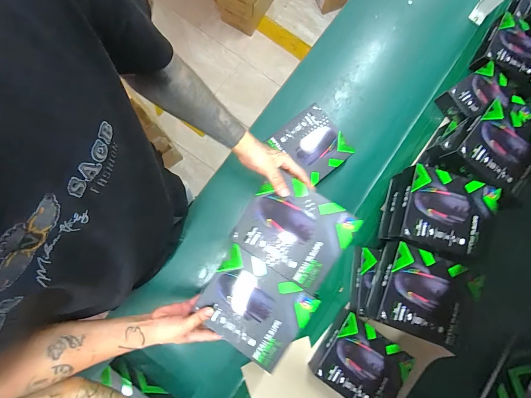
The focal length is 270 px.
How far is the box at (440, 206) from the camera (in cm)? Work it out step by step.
Opposite edges: (386, 196), (489, 225)
Real size ≈ 22.7 cm
Size in pixels = √((489 - 386)² + (225 - 196)²) = 107 px
Distance = focal length · real size / size in pixels = 270 · 22.7 / 107 = 57.3 cm
